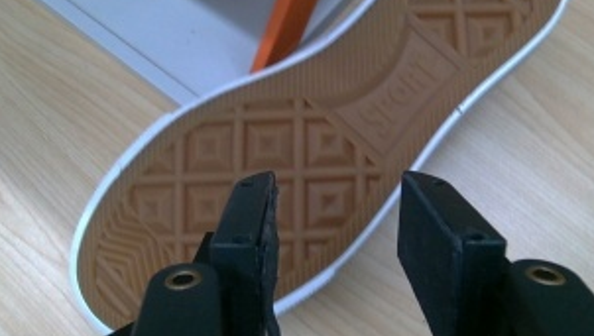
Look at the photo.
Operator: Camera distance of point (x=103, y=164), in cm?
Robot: It's roughly 22.8 cm from the lens.
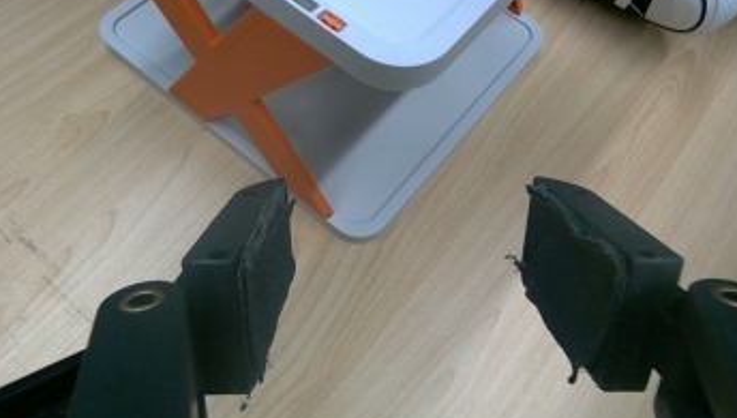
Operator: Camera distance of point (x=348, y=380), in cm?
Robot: It's roughly 27.2 cm from the lens.
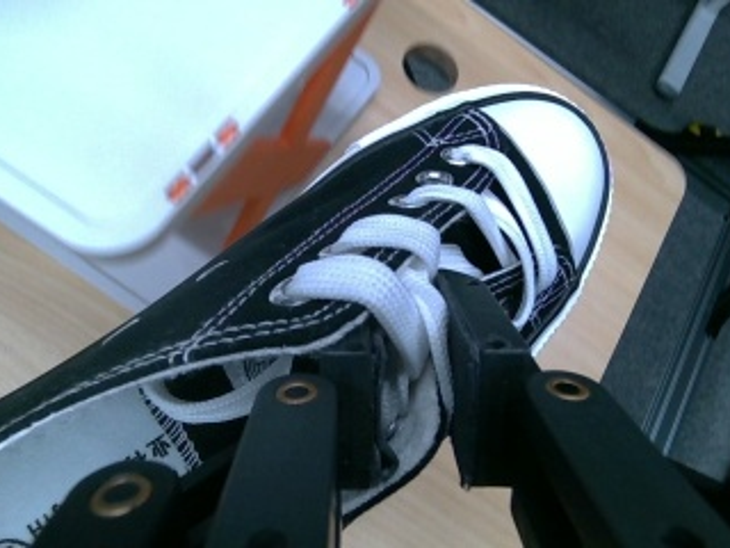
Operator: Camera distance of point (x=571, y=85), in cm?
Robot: It's roughly 44.3 cm from the lens.
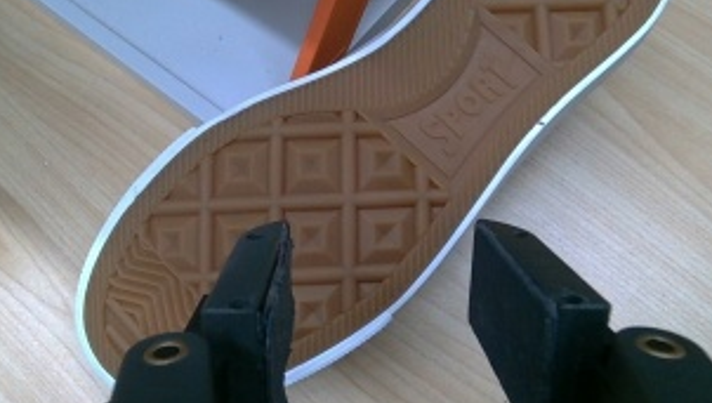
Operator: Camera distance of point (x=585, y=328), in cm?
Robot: It's roughly 7.2 cm from the lens.
